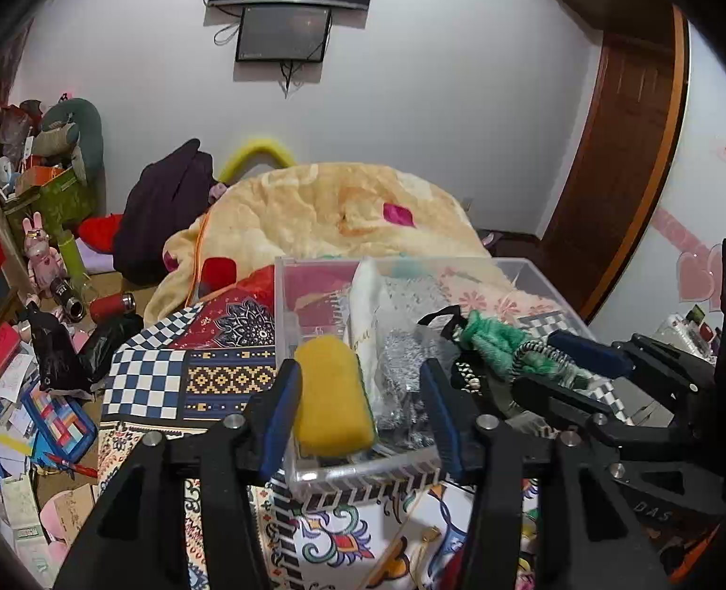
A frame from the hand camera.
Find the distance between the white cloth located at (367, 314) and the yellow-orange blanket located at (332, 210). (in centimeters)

around 53.0 cm

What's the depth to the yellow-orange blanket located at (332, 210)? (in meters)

around 0.671 m

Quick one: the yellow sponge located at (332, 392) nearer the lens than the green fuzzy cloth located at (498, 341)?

yes

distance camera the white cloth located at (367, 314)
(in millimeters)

around 192 mm

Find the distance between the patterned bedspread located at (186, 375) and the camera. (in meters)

around 0.203 m

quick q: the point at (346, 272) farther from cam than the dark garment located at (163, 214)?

no

